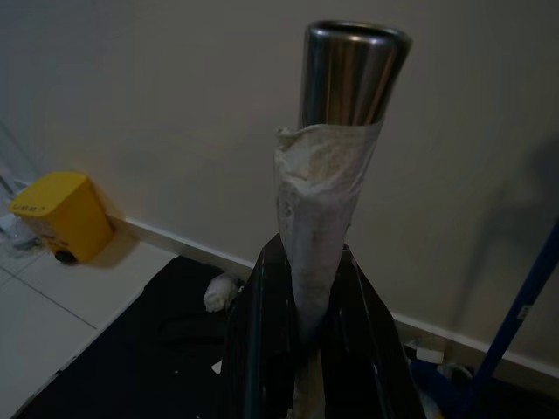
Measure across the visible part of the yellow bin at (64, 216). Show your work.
Actual size ≈ 20.6 cm
Endpoints: (42, 239), (93, 188)
Size in the image = √((93 - 42)² + (239 - 188)²) = 72 px
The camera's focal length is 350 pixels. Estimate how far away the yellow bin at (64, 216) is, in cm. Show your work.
Depth = focal length × actual size / size in the image = 350 × 20.6 / 72 = 100.1 cm
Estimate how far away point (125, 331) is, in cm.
87.4
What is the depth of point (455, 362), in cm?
72.5
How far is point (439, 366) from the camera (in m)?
0.719
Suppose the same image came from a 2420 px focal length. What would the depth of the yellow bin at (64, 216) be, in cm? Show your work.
Depth = focal length × actual size / size in the image = 2420 × 20.6 / 72 = 692.4 cm
